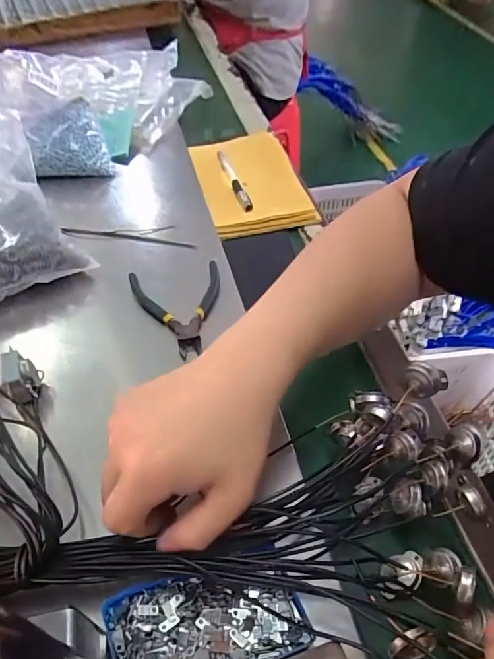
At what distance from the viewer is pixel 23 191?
518 millimetres

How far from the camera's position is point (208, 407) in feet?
0.831

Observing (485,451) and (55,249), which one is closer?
(55,249)

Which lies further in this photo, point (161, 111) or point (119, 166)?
point (161, 111)

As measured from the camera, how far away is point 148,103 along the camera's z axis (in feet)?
2.515

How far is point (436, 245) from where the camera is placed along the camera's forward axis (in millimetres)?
357

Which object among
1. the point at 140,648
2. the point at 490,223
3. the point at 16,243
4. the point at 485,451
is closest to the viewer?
the point at 140,648

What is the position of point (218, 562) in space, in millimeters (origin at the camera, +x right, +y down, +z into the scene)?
(-17, 137, 237)

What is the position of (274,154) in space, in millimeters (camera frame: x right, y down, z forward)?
(35, -214, 705)

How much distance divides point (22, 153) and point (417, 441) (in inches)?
19.72

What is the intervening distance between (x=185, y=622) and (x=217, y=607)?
0.021m

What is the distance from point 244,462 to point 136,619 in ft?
0.379

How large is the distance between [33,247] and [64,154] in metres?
0.220

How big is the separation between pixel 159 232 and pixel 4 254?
6.52 inches

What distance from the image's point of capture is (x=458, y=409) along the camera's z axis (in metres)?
1.156

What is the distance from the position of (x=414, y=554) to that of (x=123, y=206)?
0.552m

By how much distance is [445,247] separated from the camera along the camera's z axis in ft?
1.164

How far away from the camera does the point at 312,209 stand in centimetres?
61.7

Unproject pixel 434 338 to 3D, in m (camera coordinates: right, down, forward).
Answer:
(0.443, 0.043, 1.114)

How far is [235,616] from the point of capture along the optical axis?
237 mm

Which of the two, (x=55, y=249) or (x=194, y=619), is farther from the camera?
(x=55, y=249)

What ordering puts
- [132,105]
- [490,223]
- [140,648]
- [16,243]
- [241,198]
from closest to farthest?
[140,648]
[490,223]
[16,243]
[241,198]
[132,105]

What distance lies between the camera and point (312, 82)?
98.85 inches
